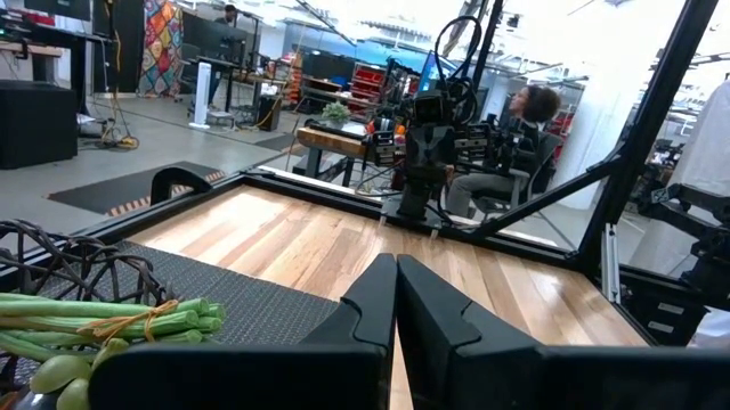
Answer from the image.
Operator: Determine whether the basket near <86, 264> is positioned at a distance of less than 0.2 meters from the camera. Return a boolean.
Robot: false
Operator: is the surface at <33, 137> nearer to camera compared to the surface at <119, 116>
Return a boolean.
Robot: true
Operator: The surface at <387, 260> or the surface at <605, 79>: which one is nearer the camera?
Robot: the surface at <387, 260>
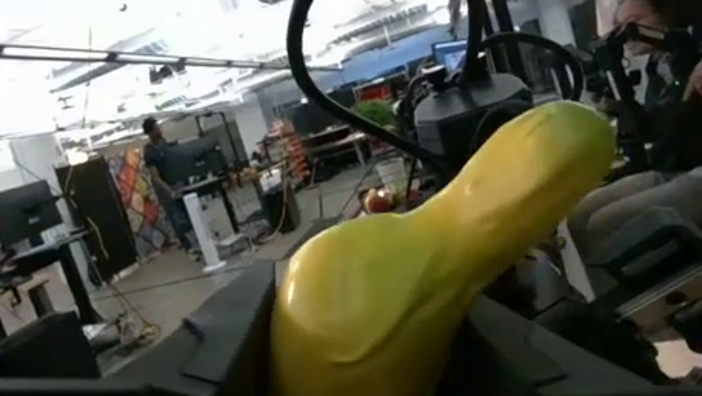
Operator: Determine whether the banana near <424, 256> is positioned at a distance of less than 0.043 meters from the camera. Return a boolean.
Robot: false
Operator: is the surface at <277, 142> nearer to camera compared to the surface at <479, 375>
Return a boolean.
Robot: false
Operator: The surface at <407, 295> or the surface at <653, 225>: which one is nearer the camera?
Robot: the surface at <407, 295>
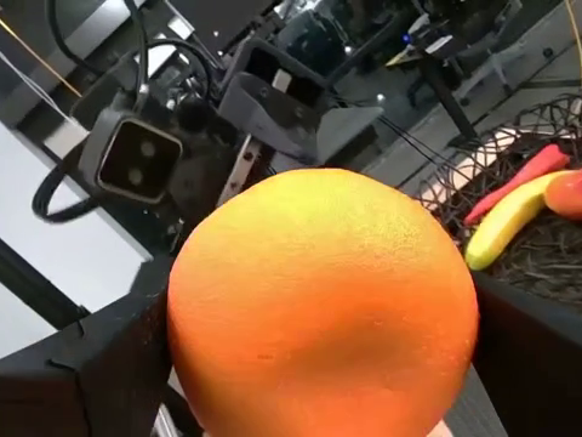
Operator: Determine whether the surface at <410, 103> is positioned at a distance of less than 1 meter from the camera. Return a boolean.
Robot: false
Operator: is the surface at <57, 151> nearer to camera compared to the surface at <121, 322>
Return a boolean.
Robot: false
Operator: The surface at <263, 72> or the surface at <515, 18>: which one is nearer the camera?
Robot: the surface at <263, 72>
